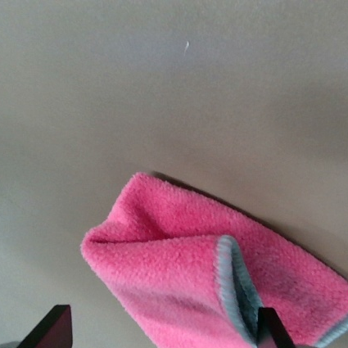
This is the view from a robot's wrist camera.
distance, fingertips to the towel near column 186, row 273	4.6 centimeters
